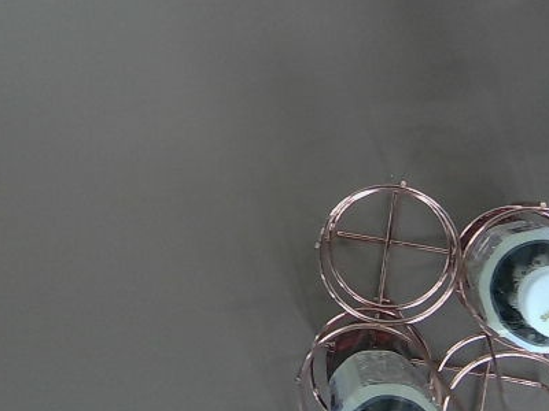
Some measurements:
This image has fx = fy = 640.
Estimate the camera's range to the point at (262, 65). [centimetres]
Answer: Around 50.0 cm.
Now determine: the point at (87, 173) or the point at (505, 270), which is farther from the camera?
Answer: The point at (87, 173).
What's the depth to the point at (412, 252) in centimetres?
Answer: Around 47.8 cm.
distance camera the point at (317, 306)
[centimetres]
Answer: Around 49.3 cm.
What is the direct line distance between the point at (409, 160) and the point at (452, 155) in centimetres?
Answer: Around 3.1 cm.
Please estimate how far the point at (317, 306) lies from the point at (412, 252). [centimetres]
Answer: Around 8.3 cm.
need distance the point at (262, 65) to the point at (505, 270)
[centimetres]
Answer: Around 24.5 cm.
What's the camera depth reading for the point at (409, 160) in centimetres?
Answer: Around 47.7 cm.
